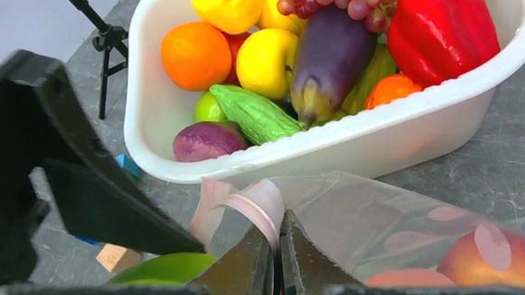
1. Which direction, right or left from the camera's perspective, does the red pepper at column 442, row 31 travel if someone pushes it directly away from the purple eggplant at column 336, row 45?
right
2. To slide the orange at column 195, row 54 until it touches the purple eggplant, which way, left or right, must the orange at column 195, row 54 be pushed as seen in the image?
right
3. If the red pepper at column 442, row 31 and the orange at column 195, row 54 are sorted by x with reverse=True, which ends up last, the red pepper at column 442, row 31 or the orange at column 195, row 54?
the orange
